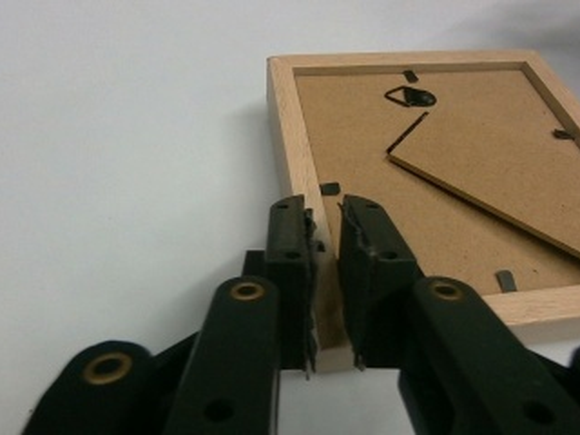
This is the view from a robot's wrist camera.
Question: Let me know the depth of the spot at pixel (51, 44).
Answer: 0.210 m, roughly.

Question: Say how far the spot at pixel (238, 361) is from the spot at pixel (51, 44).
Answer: ~0.228 m

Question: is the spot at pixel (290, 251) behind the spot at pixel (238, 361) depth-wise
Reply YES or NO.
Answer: YES

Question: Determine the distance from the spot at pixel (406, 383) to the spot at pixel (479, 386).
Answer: Best guess: 0.025 m.

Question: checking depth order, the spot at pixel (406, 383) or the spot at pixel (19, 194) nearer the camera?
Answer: Pretty sure it's the spot at pixel (406, 383).

